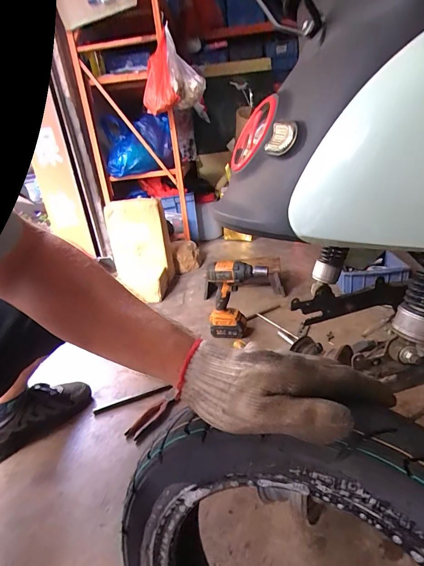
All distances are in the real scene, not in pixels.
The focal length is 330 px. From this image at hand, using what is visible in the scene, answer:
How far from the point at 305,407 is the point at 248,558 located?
429mm

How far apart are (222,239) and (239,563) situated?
1.715 metres

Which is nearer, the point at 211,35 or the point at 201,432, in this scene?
the point at 201,432

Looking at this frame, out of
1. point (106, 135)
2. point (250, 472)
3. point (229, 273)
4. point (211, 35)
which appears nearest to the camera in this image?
point (250, 472)

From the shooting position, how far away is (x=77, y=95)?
5.143ft

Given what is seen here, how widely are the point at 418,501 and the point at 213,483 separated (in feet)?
0.506

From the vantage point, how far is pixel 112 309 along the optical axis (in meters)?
0.310

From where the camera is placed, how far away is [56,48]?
1.450m

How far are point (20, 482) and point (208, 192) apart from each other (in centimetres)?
171.4

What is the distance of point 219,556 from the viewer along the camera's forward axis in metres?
0.513

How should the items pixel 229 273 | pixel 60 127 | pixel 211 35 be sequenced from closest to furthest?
pixel 229 273, pixel 60 127, pixel 211 35

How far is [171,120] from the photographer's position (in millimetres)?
1578

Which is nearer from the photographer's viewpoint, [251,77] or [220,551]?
[220,551]

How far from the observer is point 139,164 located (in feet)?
5.378

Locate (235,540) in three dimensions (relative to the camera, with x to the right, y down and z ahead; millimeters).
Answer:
(37, 409, 528)

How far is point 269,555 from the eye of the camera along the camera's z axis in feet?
1.638

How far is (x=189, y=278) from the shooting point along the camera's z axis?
163.2 centimetres

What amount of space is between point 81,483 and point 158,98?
4.659 feet

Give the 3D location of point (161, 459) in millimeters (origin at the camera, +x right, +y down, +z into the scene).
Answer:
(-45, 159, 300)

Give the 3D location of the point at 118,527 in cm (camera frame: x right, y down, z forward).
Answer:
(-15.7, 41.2, 56.1)

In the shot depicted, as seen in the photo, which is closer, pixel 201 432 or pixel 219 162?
pixel 201 432

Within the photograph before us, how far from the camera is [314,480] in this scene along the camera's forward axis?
0.241 m

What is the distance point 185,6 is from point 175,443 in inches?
112.23
